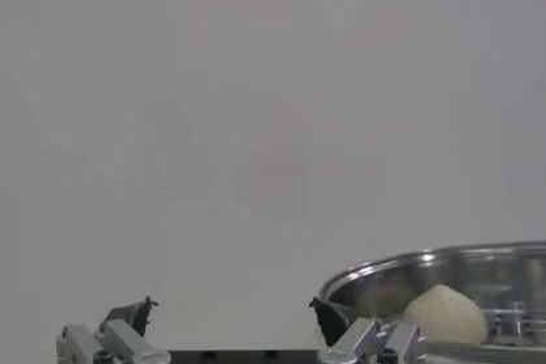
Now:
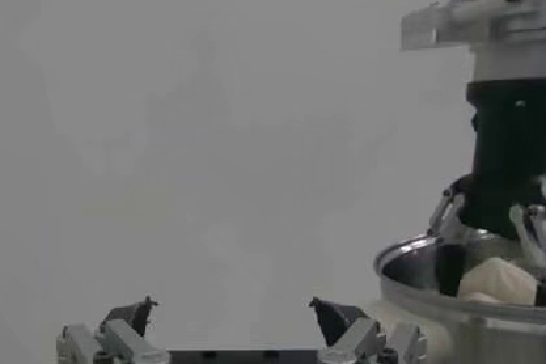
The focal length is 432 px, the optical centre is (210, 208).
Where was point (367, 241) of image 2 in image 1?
[330, 262]
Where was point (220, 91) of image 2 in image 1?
[184, 110]
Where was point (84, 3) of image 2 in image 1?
[47, 19]
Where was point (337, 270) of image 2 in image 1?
[300, 290]
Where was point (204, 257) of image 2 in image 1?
[167, 276]
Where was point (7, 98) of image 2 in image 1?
out of view
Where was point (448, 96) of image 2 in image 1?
[409, 120]
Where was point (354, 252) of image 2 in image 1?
[317, 272]
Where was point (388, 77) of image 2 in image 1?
[350, 101]
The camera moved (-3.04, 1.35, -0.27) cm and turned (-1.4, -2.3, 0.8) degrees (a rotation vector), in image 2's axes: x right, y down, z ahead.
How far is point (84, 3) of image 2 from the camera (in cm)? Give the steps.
Match in image 1: (47, 19)
Lens distortion: small
With the camera's turn undone = (47, 19) rotated by (1.4, 2.3, -0.8) degrees = (62, 11)
Shift in x = 62 - 84 = -22 px
Pixels from centre = 62 - 210 = -148 px
Depth = (focal length * move right - pixels from centre * move ahead) / shift = (432 * (-3.04) - (-148) * (-0.27)) / (-22) = (-1313.28 - 39.96) / (-22) = -1353.24 / (-22) = 61.5 cm
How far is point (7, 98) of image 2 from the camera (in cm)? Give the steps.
Match in image 1: out of view, so can't triangulate
Depth by eye ~ 62.5 cm
